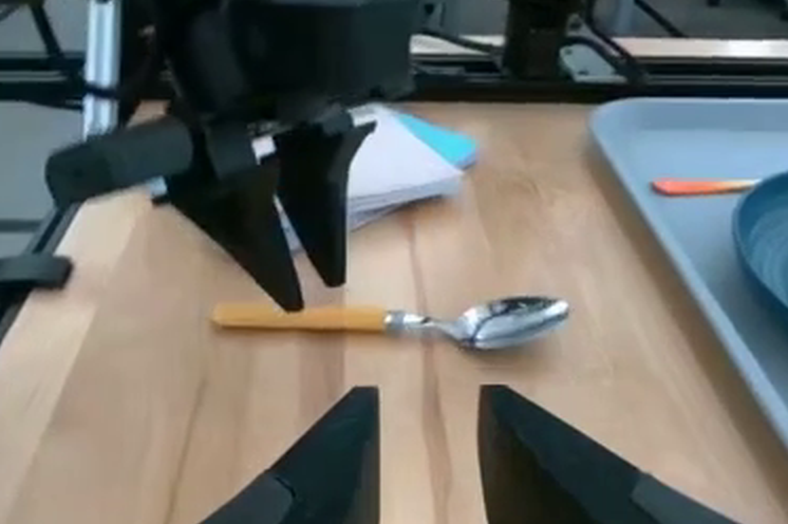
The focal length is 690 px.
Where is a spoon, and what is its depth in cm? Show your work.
Position in the image: (499, 324)
Edge pixels: (239, 329), (561, 321)
Span in pixels = sqrt((561 - 239)**2 + (329 - 321)**2) = 322 px
Actual span ~ 16.7 cm
Depth = focal length * actual span / span in pixels = 690 * 16.7 / 322 = 35.8 cm
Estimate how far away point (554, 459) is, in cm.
7.8
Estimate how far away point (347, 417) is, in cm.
9.3
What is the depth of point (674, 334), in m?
0.36
